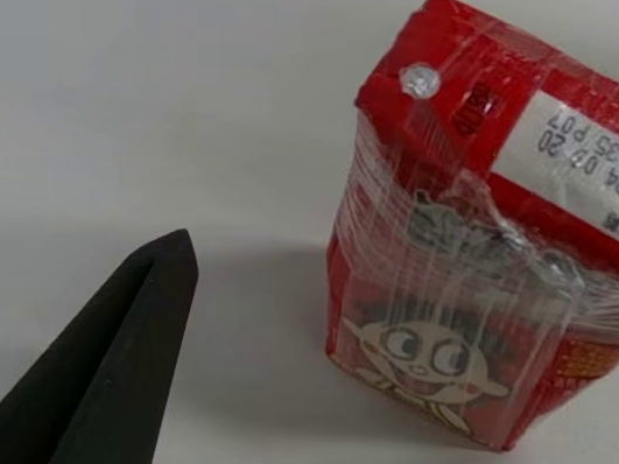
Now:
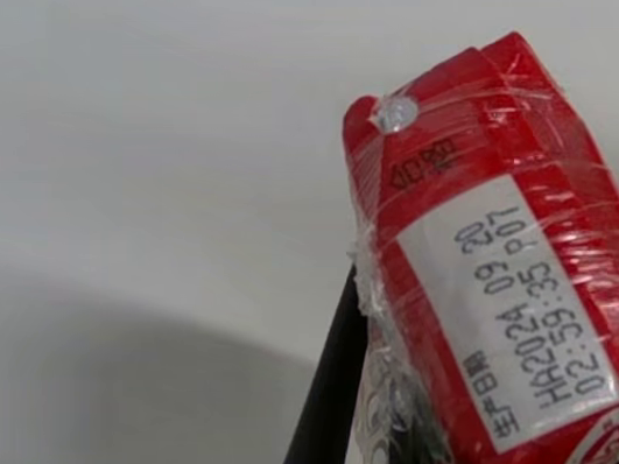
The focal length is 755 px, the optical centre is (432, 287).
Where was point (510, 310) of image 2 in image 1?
moved
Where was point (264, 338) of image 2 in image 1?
[118, 238]
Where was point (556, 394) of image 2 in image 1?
moved
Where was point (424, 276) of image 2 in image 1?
moved
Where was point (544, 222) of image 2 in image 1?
moved
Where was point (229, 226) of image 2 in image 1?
[68, 124]
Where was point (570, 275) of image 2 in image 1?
moved
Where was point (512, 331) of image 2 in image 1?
moved
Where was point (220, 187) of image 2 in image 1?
[55, 85]
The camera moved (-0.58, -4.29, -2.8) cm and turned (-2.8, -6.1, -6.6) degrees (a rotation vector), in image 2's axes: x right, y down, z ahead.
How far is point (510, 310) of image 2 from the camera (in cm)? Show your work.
In image 1: it moved, so can't triangulate
Depth by eye ≈ 7.6 cm
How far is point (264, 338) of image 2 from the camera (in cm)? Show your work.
In image 1: (118, 238)
Lens distortion: small
Without the rotation = (118, 238) rotated by (2.8, 6.1, 6.6) degrees = (216, 173)
Parallax in y = 173 − 338 = -165 px
Pixels from centre = 173 − 287 = -114 px
Depth = (focal length × move down − pixels from centre × move ahead) ÷ parallax = (755 × (-4.29) − (-114) × (-2.8)) ÷ (-165) = (-3238.95 − 319.2) ÷ (-165) = -3558.15 ÷ (-165) = 21.6 cm
